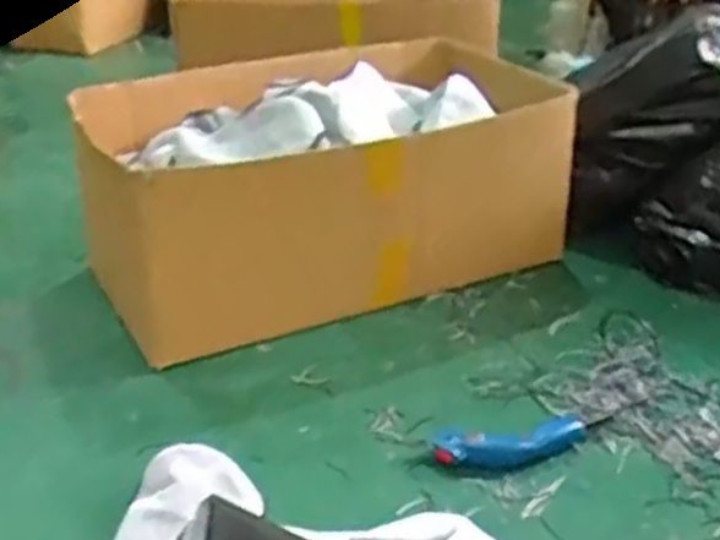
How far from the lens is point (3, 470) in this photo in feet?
4.047

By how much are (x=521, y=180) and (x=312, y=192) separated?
1.371ft

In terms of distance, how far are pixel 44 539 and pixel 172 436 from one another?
22.8 cm

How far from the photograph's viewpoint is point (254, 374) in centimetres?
144.4

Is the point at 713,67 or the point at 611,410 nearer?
the point at 611,410

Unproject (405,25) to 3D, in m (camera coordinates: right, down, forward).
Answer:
(0.102, -0.543, 2.155)

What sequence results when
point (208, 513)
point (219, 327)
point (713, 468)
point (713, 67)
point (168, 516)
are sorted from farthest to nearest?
point (713, 67) > point (219, 327) > point (713, 468) > point (168, 516) > point (208, 513)

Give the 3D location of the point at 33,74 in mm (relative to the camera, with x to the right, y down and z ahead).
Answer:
(-812, -487, 2421)

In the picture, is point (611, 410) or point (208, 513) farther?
point (611, 410)

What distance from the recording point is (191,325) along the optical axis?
1.401 metres

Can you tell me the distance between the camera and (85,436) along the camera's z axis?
4.273 ft

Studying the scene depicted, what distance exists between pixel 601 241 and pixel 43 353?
3.210ft

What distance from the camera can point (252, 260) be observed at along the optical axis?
4.671 ft

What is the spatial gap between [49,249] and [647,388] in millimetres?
1021

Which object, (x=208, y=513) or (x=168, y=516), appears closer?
(x=208, y=513)

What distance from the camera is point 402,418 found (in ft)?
4.454

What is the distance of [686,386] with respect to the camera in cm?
140.6

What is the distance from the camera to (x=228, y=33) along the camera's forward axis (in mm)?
2131

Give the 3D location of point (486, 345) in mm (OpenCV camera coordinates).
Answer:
(199, 119, 1522)

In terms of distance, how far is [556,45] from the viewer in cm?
263.7

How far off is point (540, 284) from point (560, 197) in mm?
152

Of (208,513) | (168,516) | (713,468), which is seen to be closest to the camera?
(208,513)

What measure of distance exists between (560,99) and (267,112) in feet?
1.532
